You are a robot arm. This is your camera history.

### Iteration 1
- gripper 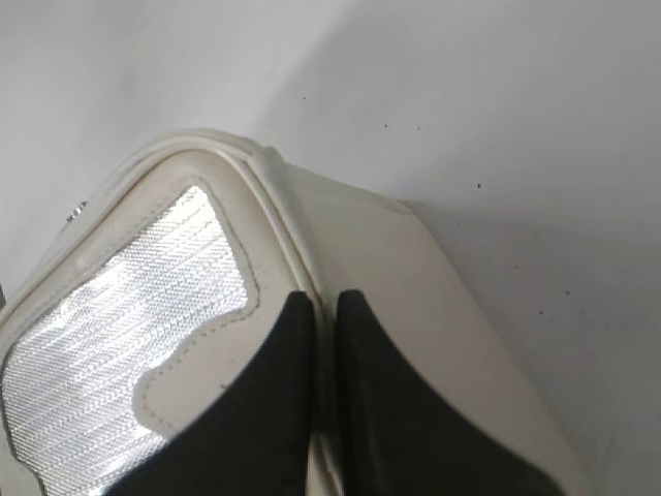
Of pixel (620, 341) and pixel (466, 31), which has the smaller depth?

pixel (620, 341)

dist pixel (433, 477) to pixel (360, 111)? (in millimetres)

245

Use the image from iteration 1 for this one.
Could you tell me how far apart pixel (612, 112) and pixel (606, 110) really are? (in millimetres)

3

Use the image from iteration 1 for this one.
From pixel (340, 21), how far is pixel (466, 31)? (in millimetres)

79


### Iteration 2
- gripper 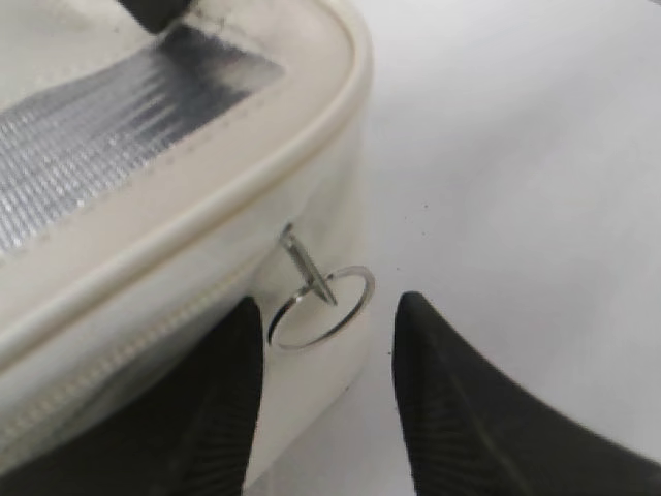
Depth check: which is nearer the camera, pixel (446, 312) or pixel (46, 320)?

pixel (46, 320)

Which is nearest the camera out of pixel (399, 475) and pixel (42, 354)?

pixel (42, 354)

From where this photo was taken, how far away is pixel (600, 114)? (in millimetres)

223

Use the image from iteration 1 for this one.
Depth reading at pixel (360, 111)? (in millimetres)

283

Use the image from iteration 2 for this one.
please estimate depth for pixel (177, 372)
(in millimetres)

84

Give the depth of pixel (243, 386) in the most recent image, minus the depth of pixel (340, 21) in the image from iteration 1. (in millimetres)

-196

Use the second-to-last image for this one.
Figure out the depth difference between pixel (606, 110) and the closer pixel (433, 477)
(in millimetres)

159

